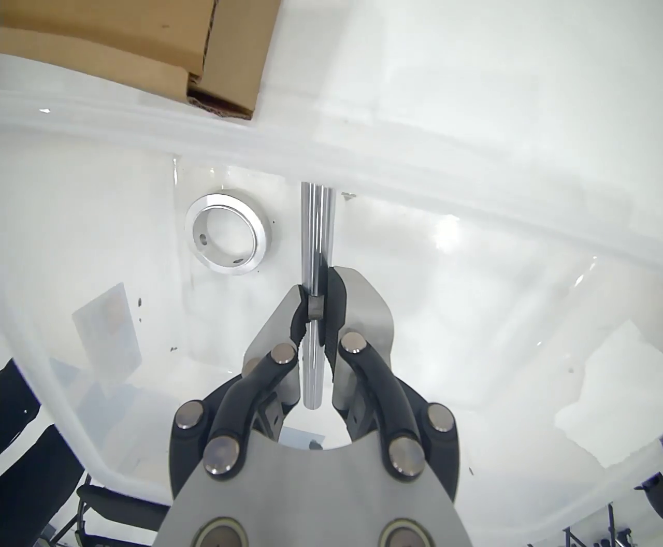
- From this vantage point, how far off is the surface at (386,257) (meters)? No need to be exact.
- Its depth is about 0.17 meters.
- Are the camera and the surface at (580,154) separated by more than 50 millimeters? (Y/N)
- Y
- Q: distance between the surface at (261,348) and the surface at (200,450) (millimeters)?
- Roughly 33 millimeters in a straight line.
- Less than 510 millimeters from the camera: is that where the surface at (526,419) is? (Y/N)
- Y
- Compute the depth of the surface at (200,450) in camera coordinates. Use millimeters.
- I'd estimate 61 millimeters.
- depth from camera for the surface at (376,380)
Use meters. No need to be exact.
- It's 0.07 meters away.
